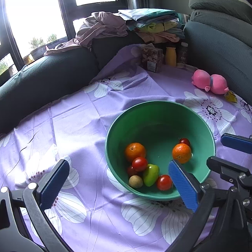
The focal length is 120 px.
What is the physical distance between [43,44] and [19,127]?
3.212ft

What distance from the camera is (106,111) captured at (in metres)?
0.37

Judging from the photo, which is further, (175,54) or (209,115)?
(175,54)

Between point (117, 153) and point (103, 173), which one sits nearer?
point (103, 173)

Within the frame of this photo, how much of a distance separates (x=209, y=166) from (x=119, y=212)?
17.2 centimetres

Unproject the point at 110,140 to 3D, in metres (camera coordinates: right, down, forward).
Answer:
(-0.029, 0.027, 0.220)

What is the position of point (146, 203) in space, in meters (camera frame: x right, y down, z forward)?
(0.037, 0.131, 0.170)

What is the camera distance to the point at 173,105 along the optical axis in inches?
10.01

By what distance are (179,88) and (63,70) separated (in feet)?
1.70

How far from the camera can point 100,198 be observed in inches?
8.17

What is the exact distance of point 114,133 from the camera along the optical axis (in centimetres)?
23.4

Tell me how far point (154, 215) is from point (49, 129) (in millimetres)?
392

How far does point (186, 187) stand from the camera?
7.4cm

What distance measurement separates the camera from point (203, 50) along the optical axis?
460 mm

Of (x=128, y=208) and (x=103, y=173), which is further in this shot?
(x=103, y=173)

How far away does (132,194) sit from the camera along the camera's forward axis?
184mm

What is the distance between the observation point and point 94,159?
241 mm
